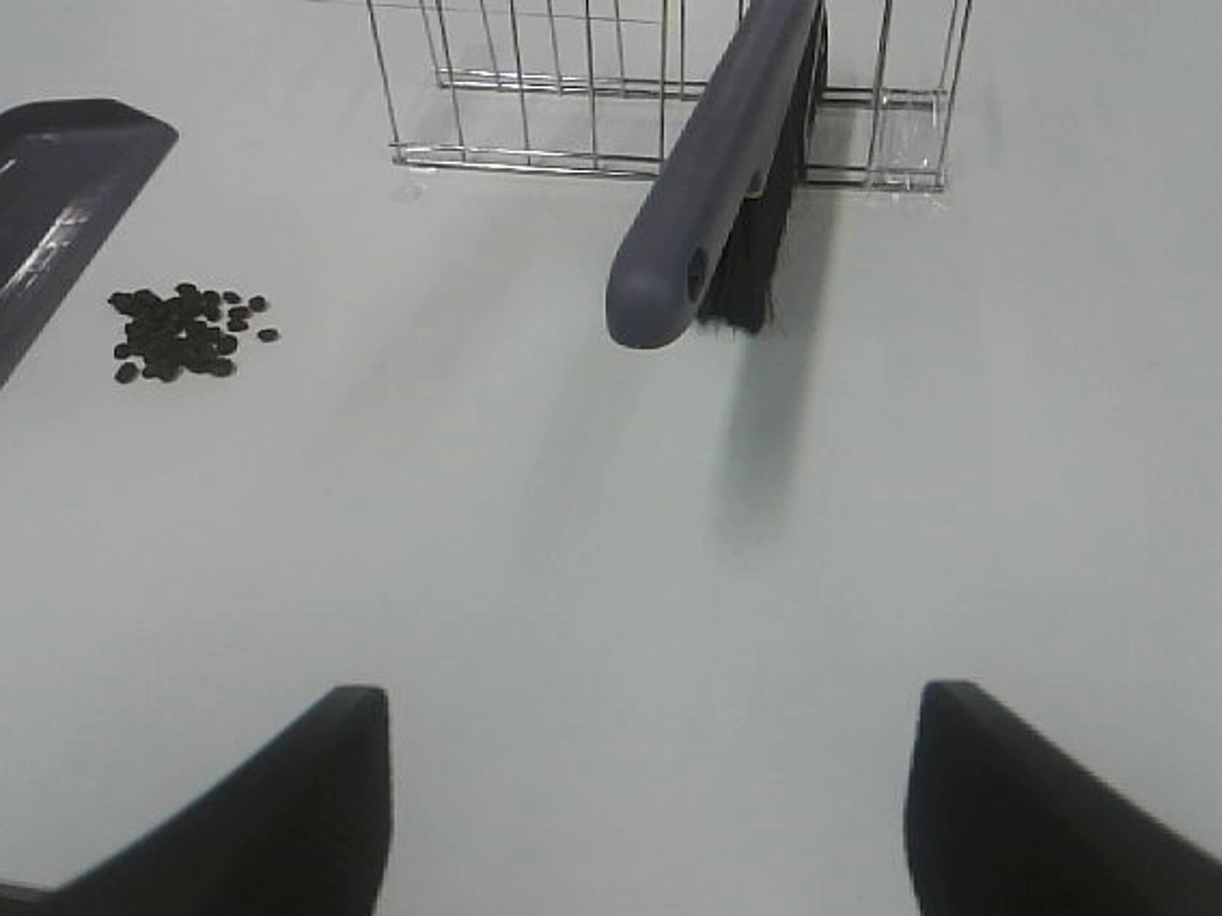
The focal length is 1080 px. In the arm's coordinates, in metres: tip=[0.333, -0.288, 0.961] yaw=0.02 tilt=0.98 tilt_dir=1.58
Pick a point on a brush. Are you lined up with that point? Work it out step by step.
Brush: at (712, 173)
Going straight down, the gripper lands: below the image
Offset right in the image ≈ 0.030 m
Offset up in the image ≈ 0.248 m
Image right, in the arm's axes = (cos(yaw), sin(yaw)) = (cos(0.02), sin(0.02)) = (1.000, 0.020)
Image up, in the arm's axes = (-sin(yaw), cos(yaw)) = (-0.020, 1.000)
Move = offset right * image right + offset up * image up = 0.030 * (1.000, 0.020) + 0.248 * (-0.020, 1.000) = (0.025, 0.249) m
New position = tip + move = (0.333, -0.288) + (0.025, 0.249) = (0.358, -0.039) m
Distance to move = sqrt(0.025^2 + 0.249^2) = 0.250 m
Lined up (within 0.02 m)? 0.250 >= 0.02, so no
